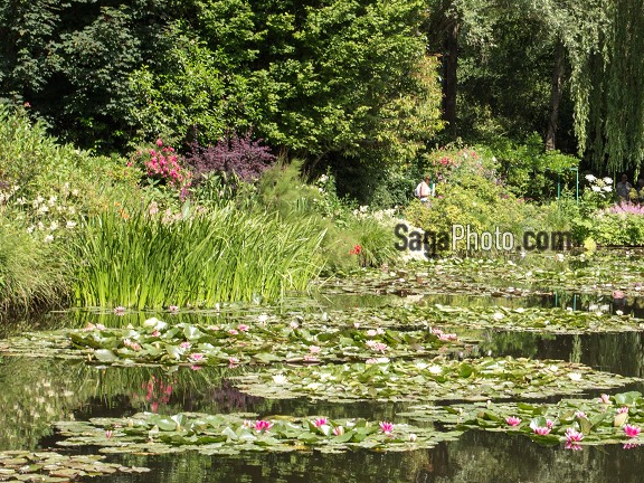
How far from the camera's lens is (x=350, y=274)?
1561cm

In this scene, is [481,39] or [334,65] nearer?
[334,65]

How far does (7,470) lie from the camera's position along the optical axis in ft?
17.2

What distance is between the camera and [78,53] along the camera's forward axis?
1819 cm

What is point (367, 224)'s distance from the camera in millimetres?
17305

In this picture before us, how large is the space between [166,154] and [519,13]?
389 inches

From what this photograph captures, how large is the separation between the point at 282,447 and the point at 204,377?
2.23 meters

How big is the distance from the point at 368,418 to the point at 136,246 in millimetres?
5245

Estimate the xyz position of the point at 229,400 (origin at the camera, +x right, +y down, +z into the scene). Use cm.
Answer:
(-54, 95, 706)

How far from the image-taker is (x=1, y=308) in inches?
446

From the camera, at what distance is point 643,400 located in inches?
254

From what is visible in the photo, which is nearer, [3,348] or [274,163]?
[3,348]

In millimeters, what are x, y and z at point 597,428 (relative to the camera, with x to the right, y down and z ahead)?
(1478, 1010, 6089)

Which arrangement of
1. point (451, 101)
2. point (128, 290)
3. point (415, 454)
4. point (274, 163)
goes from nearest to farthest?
point (415, 454) < point (128, 290) < point (274, 163) < point (451, 101)

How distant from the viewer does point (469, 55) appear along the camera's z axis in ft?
97.8

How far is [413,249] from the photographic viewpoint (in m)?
17.9

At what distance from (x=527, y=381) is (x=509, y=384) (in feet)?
0.64

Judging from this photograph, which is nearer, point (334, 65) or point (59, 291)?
point (59, 291)

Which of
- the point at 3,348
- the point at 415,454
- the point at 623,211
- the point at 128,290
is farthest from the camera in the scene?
the point at 623,211

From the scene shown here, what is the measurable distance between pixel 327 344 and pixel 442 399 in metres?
1.90

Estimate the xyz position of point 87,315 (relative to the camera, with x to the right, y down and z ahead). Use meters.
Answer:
(-2.09, 0.67, 10.89)

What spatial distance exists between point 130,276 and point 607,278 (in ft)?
23.6

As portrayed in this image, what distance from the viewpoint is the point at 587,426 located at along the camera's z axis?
6.09m
